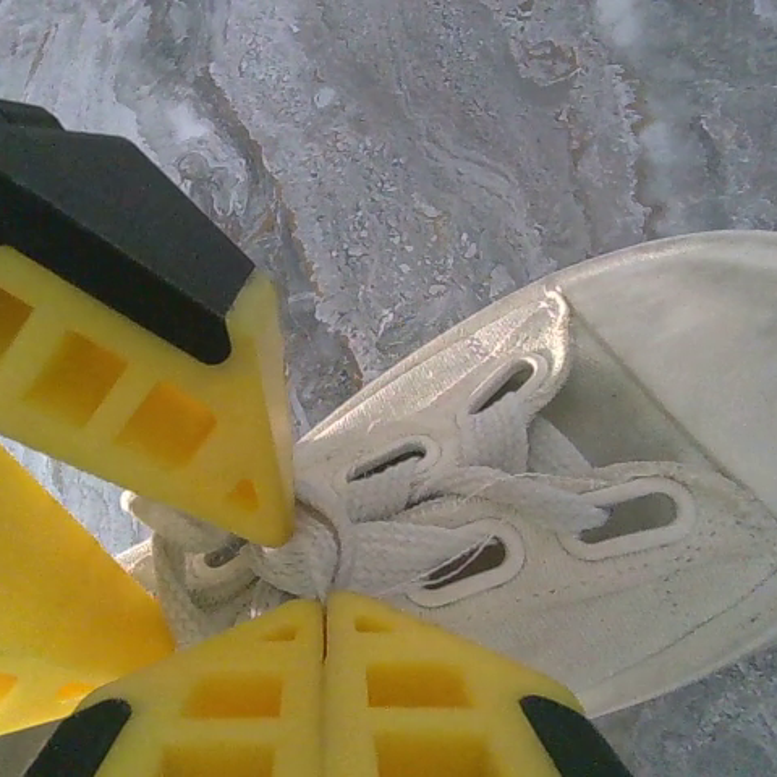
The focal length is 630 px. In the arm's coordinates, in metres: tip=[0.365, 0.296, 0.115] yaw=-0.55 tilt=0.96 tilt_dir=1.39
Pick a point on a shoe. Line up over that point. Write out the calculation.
Shoe: pixel (585, 484)
Spot straight below the gripper: (487, 645)
Offset right in the picture ≈ 0.036 m
Offset up in the picture ≈ 0.025 m
Picture right, in the arm's axes = (cos(yaw), sin(yaw)) = (cos(-0.55), sin(-0.55)) = (0.853, -0.523)
Picture up, in the arm's axes = (-sin(yaw), cos(yaw)) = (0.523, 0.853)
Move = offset right × picture right + offset up × picture up = 0.036 × (0.853, -0.523) + 0.025 × (0.523, 0.853) = (0.044, 0.002) m
Goal = tip + move = (0.365, 0.296) + (0.044, 0.002) = (0.409, 0.298) m
Length of the move = √(0.044² + 0.002²) = 0.044 m
Lined up already (within 0.02 m)? 0.044 ≥ 0.02, so no
